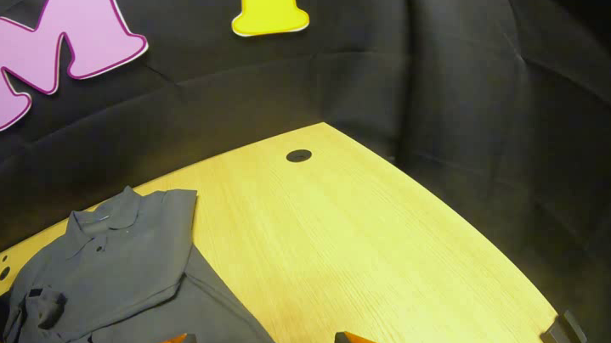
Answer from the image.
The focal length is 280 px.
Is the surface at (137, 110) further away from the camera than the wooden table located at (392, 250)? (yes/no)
yes
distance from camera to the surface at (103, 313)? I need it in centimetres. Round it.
25 cm
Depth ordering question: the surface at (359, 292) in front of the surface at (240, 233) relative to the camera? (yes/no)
yes
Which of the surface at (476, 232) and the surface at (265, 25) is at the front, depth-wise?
the surface at (476, 232)
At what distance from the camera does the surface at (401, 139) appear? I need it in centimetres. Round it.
73 cm
